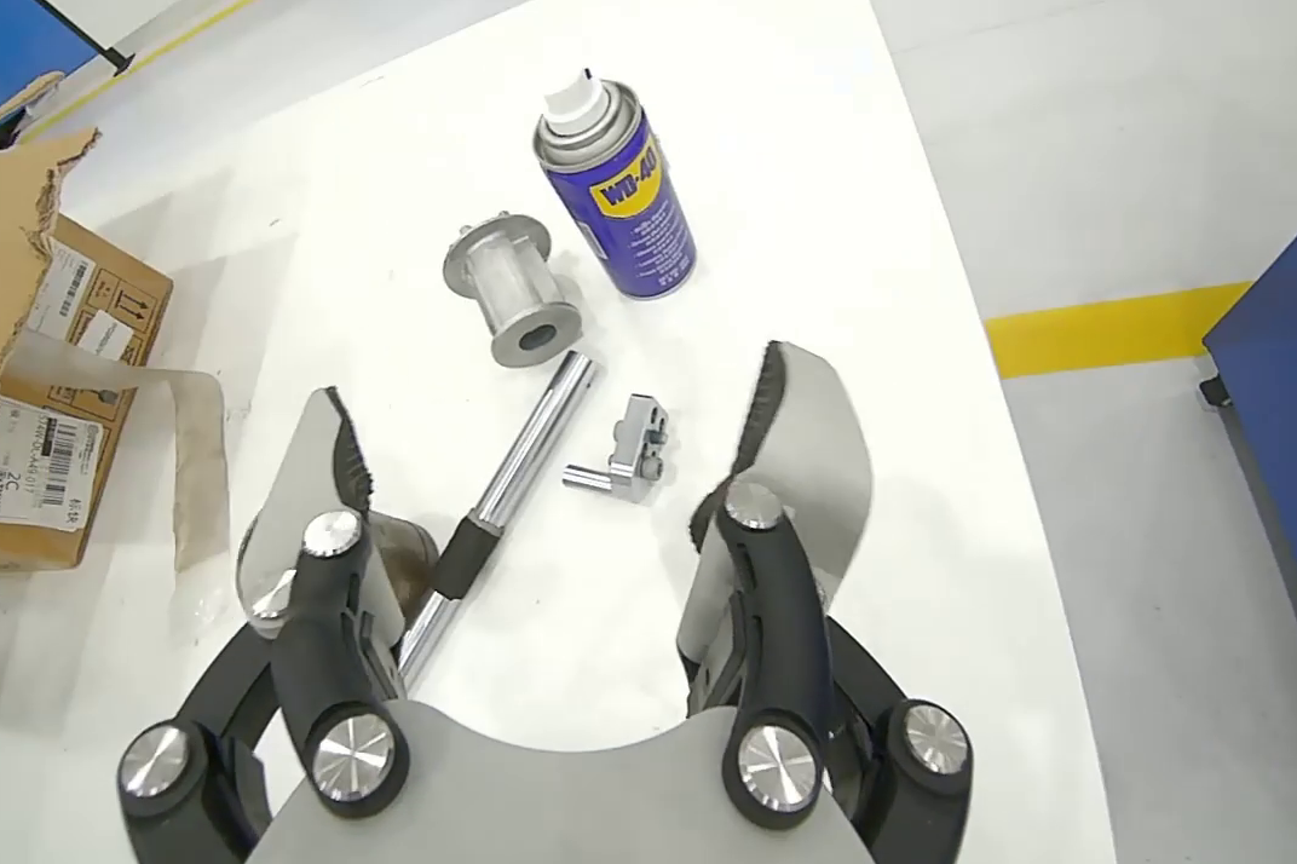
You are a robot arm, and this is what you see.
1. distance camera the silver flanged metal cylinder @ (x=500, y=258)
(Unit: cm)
27.0
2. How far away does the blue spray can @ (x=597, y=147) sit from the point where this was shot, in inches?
8.2
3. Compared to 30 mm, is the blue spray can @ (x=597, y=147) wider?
yes
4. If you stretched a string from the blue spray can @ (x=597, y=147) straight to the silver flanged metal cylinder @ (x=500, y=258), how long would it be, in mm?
82
